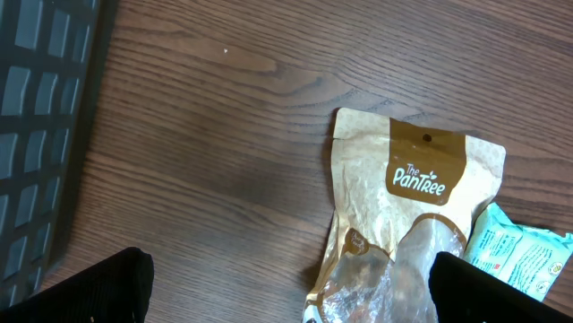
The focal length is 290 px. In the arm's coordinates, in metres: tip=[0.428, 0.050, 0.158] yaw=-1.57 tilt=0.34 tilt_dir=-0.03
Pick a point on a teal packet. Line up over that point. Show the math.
Teal packet: pixel (520, 252)
Spot straight below the gripper: (284, 179)
Gap right in the image: about 0.198 m
Gap up in the image: about -0.054 m
Image right, in the arm's axes = (cos(yaw), sin(yaw)) = (cos(-1.57), sin(-1.57)) = (0.001, -1.000)
Image up, in the arm's axes = (-sin(yaw), cos(yaw)) = (1.000, 0.001)
Move = gap right * image right + gap up * image up = 0.198 * (0.001, -1.000) + (-0.054) * (1.000, 0.001) = (-0.054, -0.198) m
New position = tip + move = (0.428, 0.050) + (-0.054, -0.198) = (0.374, -0.148) m
Distance to move = sqrt((-0.054)^2 + (-0.198)^2) = 0.205 m
Lined up to begin with (within 0.02 m)? 0.205 >= 0.02, so no
